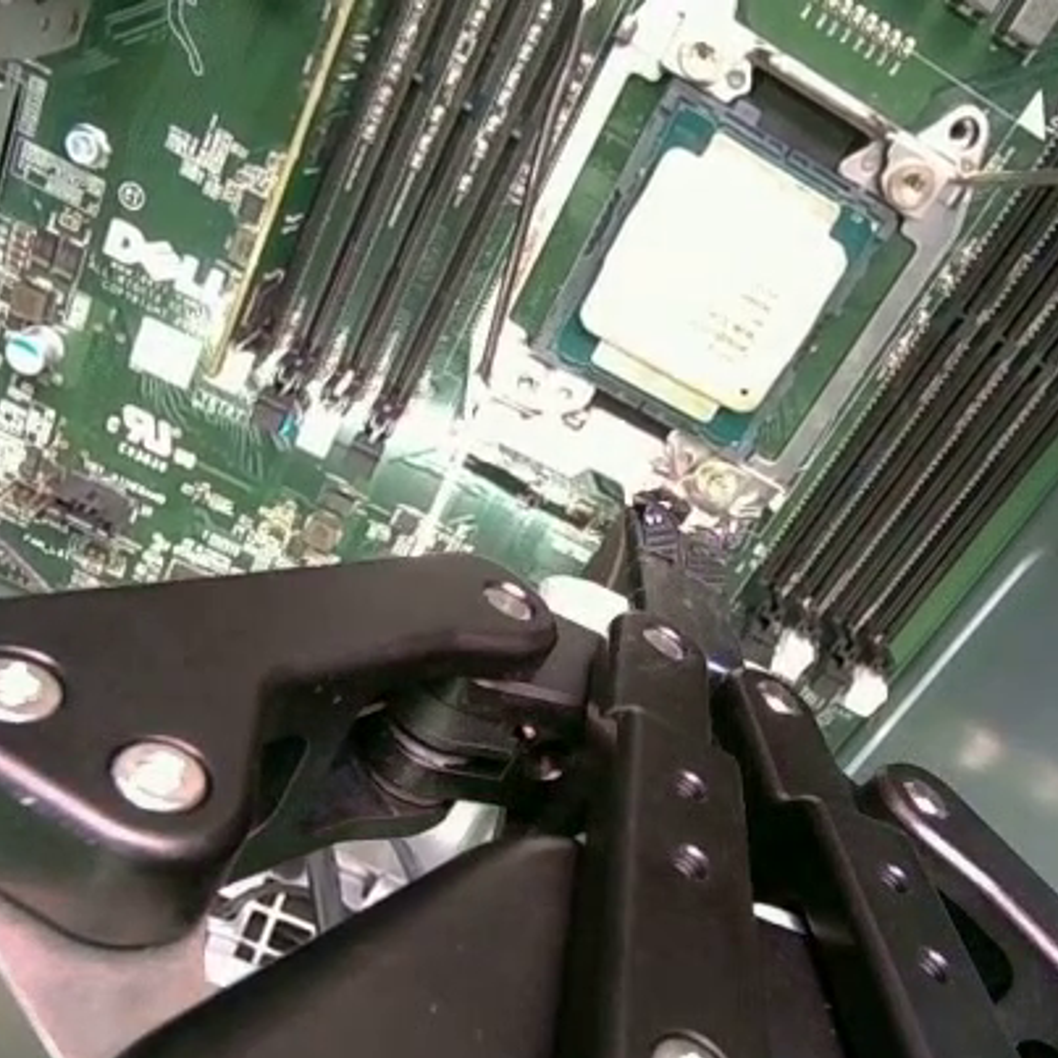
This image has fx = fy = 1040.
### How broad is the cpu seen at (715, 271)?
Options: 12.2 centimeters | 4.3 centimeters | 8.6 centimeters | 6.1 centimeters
4.3 centimeters

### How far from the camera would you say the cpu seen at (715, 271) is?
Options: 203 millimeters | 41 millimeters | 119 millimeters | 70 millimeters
203 millimeters

